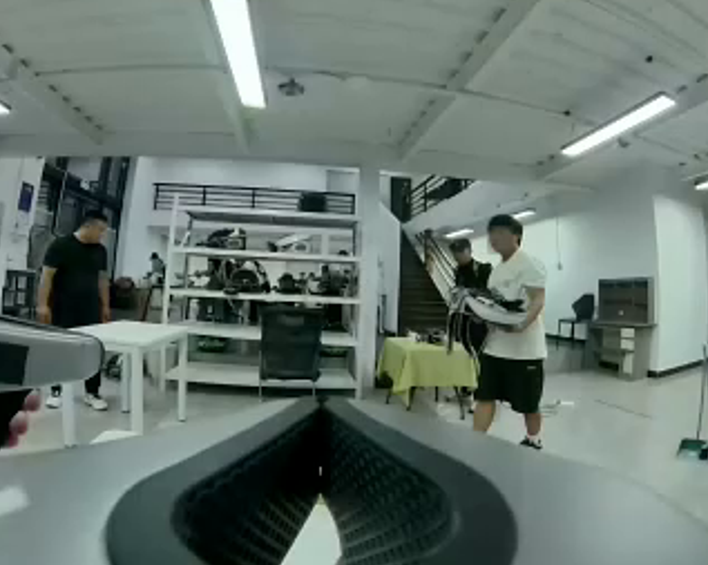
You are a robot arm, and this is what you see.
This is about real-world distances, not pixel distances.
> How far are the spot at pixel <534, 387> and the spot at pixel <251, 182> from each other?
Approximately 499.8 centimetres.
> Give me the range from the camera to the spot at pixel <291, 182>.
Somewhere near 561.4 centimetres.
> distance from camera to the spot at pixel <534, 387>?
200.4 centimetres or so.
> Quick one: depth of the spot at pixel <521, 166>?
It's roughly 427.4 centimetres from the lens.
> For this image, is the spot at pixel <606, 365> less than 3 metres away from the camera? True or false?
false
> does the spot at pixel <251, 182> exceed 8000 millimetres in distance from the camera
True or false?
false
